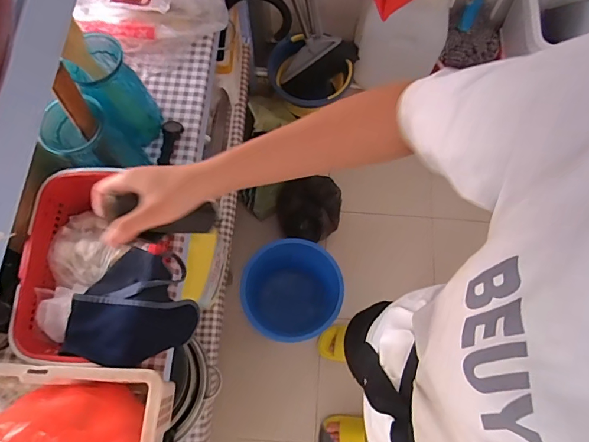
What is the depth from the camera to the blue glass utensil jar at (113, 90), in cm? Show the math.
Edge pixels: (83, 34), (156, 140)
True size across the view ≈ 22.6 cm
Size in pixels = √((156 − 83)² + (140 − 34)²) = 129 px
Focal length ≈ 410 px
Distance = focal length × true size ÷ size in pixels = 410 × 22.6 ÷ 129 = 71.8 cm
